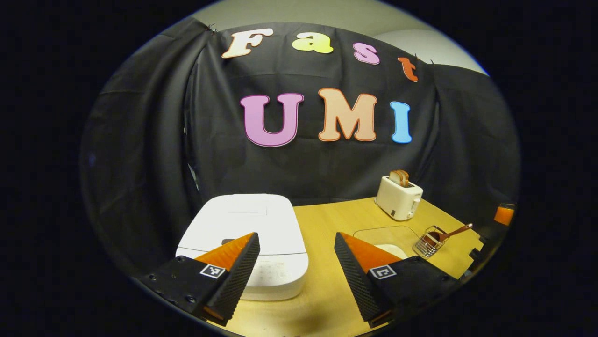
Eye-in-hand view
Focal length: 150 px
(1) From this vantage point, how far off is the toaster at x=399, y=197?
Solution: Around 19.7 inches.
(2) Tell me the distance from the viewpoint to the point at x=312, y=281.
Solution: It's roughly 11.3 inches from the lens.
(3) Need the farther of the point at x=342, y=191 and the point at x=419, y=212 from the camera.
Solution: The point at x=342, y=191 is the farther one.
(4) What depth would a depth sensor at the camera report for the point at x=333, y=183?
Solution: 31.5 inches or so.
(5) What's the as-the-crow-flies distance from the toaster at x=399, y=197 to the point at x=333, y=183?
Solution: Roughly 14.7 inches in a straight line.
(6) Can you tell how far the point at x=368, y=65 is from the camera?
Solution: 21.9 inches.
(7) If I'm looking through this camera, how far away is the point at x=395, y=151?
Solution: Close to 28.5 inches.
